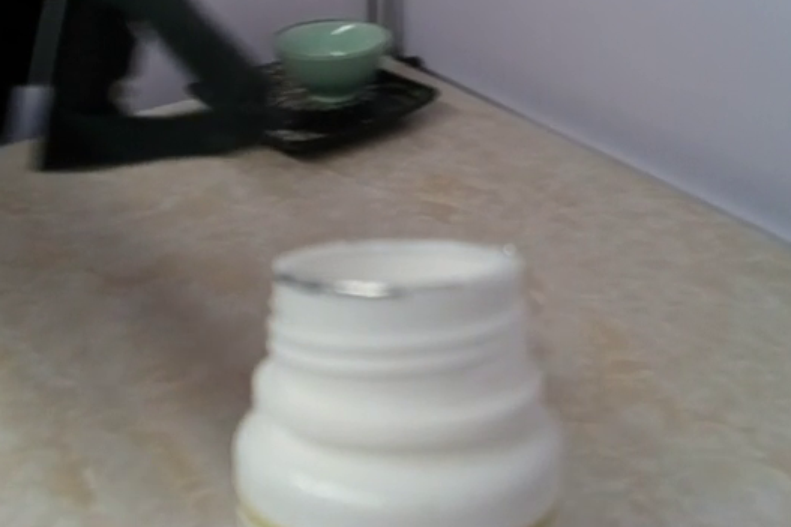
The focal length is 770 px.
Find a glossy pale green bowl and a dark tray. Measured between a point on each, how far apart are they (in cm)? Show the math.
Glossy pale green bowl: at (333, 57), depth ~ 72.5 cm
Dark tray: at (306, 126), depth ~ 72.5 cm
Offset in the image plane ~ 7.1 cm
Depth offset = 72.5 - 72.5 = 0.0 cm
Straight-line distance = sqrt(offset in the image plane**2 + depth offset**2) = sqrt(7.1**2 + 0.0**2) = 7.1 cm
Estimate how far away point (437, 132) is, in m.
0.738
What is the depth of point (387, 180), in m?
0.648
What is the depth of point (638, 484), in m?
0.362
